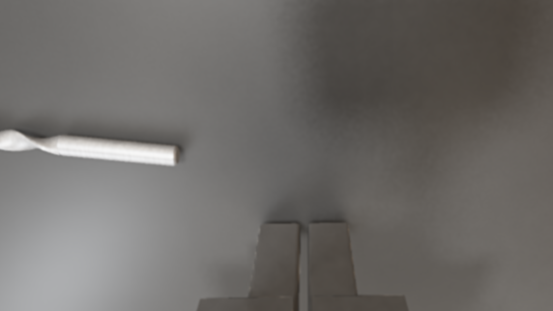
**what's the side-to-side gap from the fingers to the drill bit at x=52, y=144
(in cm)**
6.3 cm to the left

